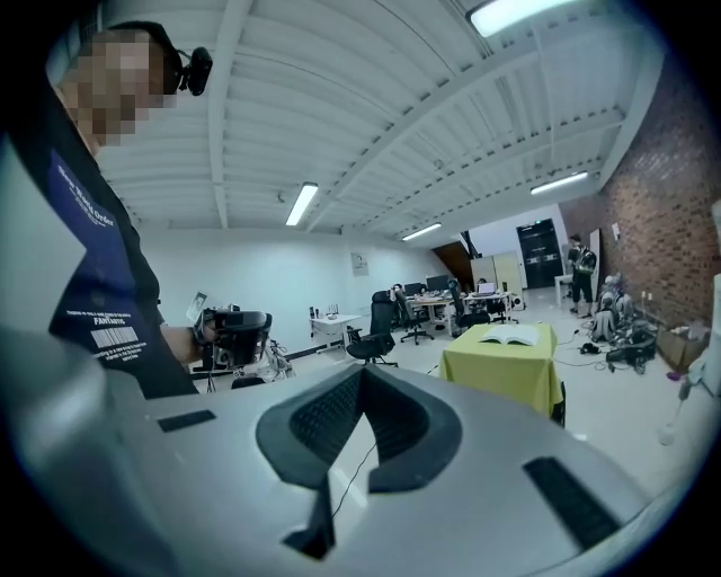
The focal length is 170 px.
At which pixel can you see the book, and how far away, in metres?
[508,336], 0.811 metres

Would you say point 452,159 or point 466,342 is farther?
point 452,159

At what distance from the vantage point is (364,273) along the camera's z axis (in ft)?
14.442

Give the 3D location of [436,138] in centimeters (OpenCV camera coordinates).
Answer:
(94.3, -185.9, 168.8)

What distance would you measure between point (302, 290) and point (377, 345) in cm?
214.9

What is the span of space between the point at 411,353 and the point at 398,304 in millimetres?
1225

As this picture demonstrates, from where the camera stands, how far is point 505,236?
6.467m

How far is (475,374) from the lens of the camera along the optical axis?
2.658ft

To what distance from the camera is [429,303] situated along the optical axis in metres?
3.582

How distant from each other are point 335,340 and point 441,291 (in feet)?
9.237

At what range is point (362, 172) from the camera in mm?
2059

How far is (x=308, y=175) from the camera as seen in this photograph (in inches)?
86.63

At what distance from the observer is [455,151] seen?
1.909 metres

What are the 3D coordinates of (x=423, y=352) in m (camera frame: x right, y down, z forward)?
(1.034, 1.194, 2.723)

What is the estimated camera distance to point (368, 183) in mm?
2649

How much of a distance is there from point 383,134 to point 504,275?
6.185 meters

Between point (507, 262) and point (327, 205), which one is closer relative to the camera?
point (327, 205)
